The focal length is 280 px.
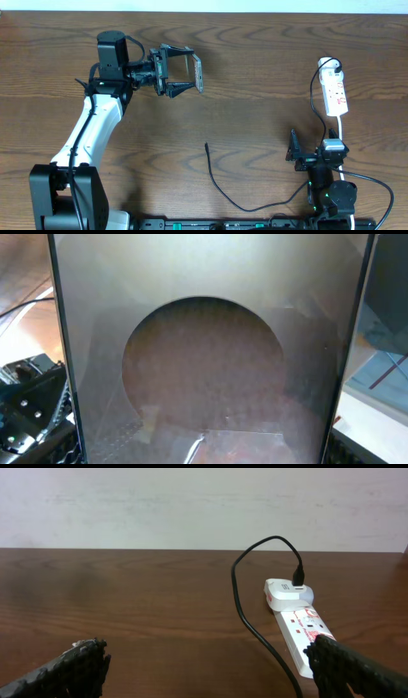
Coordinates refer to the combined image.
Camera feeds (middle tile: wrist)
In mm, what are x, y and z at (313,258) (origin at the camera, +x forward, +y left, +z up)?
(69, -27, 23)

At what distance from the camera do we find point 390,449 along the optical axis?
1.90 meters

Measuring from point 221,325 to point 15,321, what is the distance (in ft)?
1.92

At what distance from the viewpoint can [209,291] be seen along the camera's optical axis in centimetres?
7.2

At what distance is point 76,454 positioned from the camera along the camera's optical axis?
0.09 m

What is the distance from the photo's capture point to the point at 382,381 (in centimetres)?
245.7

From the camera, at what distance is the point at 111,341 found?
0.08 metres

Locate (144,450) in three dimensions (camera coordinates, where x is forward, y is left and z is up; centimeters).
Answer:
(9.1, 1.9, -3.3)

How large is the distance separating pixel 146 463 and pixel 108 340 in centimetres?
4.4

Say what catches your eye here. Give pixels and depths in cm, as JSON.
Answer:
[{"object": "phone", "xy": [205, 342], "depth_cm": 7.8}]

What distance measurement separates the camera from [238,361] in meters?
0.08

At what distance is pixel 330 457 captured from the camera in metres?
0.09

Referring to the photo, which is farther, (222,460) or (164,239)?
(222,460)

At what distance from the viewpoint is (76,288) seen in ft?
0.24

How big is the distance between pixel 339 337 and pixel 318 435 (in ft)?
0.11

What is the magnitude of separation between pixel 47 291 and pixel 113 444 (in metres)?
0.57
